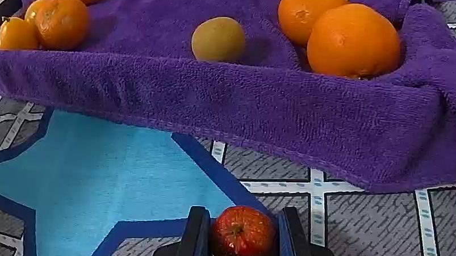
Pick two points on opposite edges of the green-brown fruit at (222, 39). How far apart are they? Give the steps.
Physical size: about 2.7 cm
Edges: (191, 39), (245, 39)
Size in the image = 245 - 191 = 54 px
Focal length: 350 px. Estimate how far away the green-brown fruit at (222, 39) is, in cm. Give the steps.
Depth = focal length * physical size / size in the image = 350 * 2.7 / 54 = 17.5 cm
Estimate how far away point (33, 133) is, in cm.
17.7
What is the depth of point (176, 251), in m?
0.09
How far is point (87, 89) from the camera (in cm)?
16.3
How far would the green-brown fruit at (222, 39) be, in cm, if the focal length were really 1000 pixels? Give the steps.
Depth = focal length * physical size / size in the image = 1000 * 2.7 / 54 = 50.0 cm
